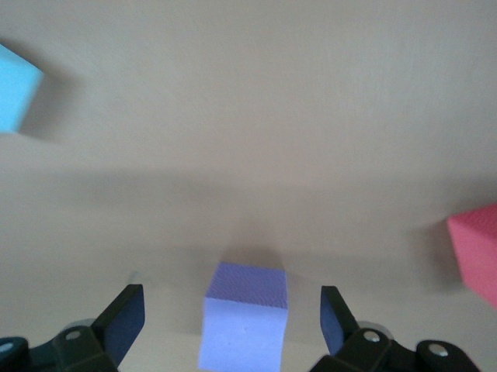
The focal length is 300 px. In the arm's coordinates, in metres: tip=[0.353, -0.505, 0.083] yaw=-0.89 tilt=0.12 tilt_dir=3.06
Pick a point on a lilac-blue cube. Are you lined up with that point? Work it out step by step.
Lilac-blue cube: at (245, 315)
Going straight down, the gripper lands at: (247, 243)
Error right in the picture ≈ 0.003 m
Error up in the picture ≈ -0.028 m
Picture right, in the arm's axes = (cos(yaw), sin(yaw)) = (cos(-0.89), sin(-0.89)) = (0.629, -0.777)
Picture up, in the arm's axes = (-sin(yaw), cos(yaw)) = (0.777, 0.629)
Move = error right × picture right + error up × picture up = 0.003 × (0.629, -0.777) + (-0.028) × (0.777, 0.629) = (-0.020, -0.020) m
Goal = tip + move = (0.353, -0.505) + (-0.020, -0.020) = (0.333, -0.525) m
Distance to move = √((-0.020)² + (-0.020)²) = 0.028 m
Lined up (within 0.02 m)? 0.028 ≥ 0.02, so no
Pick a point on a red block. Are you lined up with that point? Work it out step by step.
Red block: at (476, 248)
Going straight down, the gripper lands at: (247, 243)
Error right in the picture ≈ 0.165 m
Error up in the picture ≈ 0.009 m
Picture right, in the arm's axes = (cos(yaw), sin(yaw)) = (cos(-0.89), sin(-0.89)) = (0.629, -0.777)
Picture up, in the arm's axes = (-sin(yaw), cos(yaw)) = (0.777, 0.629)
Move = error right × picture right + error up × picture up = 0.165 × (0.629, -0.777) + 0.009 × (0.777, 0.629) = (0.111, -0.123) m
Goal = tip + move = (0.353, -0.505) + (0.111, -0.123) = (0.464, -0.628) m
Distance to move = √(0.111² + (-0.123)²) = 0.166 m
Lined up (within 0.02 m)? 0.166 ≥ 0.02, so no
